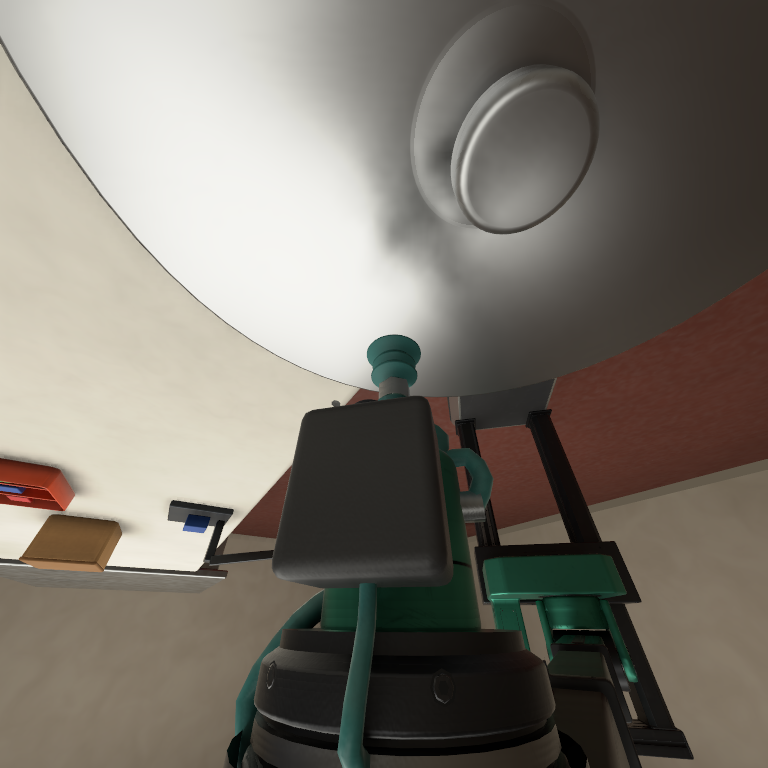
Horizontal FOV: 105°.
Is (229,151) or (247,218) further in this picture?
(247,218)

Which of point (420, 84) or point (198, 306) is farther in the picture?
point (198, 306)

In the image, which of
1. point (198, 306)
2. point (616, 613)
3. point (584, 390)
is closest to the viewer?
point (198, 306)

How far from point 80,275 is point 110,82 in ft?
0.436

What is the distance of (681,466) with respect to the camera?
8.126 feet

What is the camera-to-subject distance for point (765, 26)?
97mm

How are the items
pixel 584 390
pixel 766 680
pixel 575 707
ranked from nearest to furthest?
pixel 575 707, pixel 584 390, pixel 766 680

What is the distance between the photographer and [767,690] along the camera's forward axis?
218.0cm

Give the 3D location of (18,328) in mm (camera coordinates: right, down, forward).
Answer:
(-282, -43, 226)

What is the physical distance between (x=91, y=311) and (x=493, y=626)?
546.0 cm

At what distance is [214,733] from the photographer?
11.006 feet

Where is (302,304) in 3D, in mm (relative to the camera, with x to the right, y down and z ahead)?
(-51, -50, 184)

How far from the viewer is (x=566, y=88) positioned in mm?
80

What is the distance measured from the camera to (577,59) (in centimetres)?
10.1

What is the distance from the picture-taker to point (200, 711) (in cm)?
338.7

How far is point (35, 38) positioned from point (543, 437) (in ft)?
5.000

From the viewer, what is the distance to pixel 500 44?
0.098 meters

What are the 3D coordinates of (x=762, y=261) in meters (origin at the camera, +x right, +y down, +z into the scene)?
(0.210, -0.068, 0.162)

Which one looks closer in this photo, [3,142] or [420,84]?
[420,84]

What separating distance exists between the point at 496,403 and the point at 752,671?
3287 mm

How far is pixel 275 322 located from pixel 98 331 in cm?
15.3

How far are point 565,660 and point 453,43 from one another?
69.2 cm

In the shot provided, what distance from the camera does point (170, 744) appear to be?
316.0 cm
